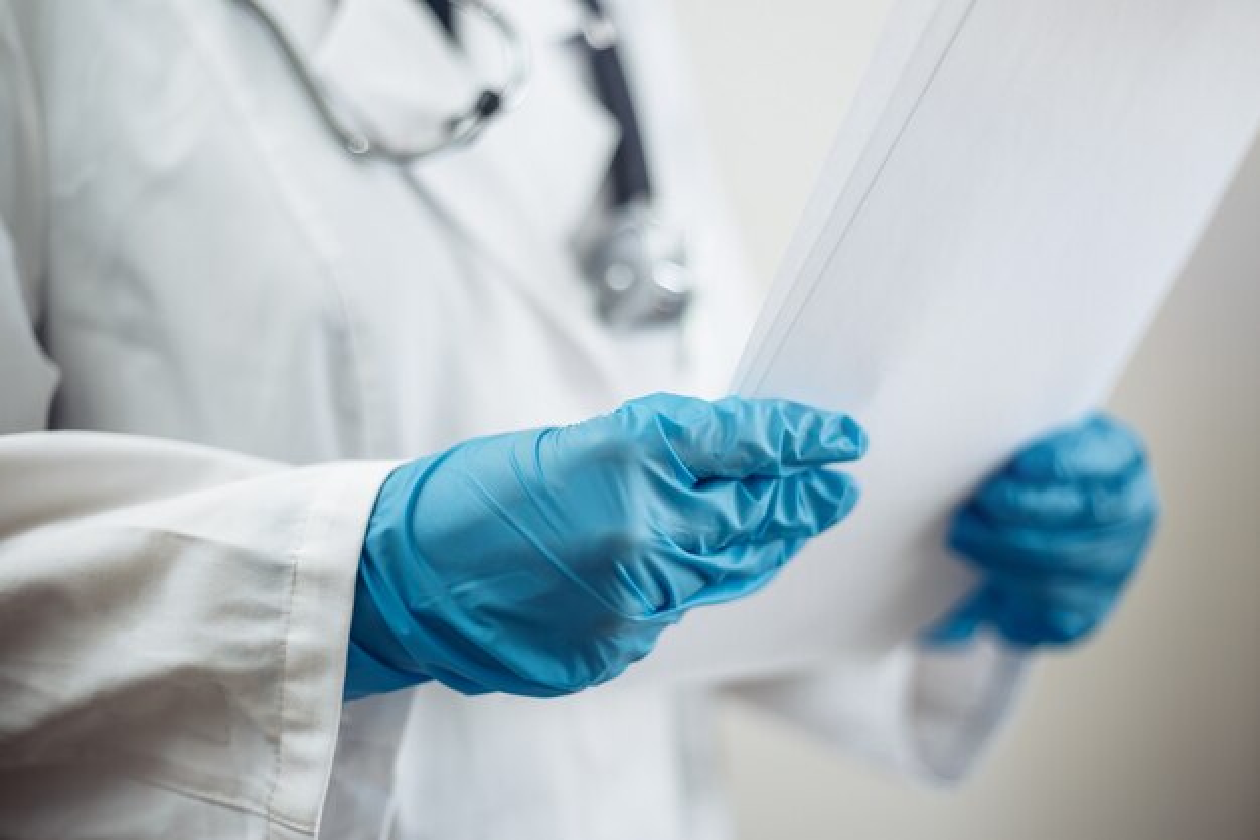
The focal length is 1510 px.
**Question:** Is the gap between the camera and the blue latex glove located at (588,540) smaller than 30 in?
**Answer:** yes

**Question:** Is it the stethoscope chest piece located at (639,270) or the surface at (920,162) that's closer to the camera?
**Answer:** surface at (920,162)

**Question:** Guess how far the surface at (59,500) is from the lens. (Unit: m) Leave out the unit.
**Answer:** 0.507

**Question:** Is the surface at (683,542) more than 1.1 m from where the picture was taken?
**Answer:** no

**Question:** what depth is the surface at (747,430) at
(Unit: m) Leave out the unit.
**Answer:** 0.482

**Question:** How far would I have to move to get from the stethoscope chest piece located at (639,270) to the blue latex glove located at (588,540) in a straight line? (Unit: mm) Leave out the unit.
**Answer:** 204

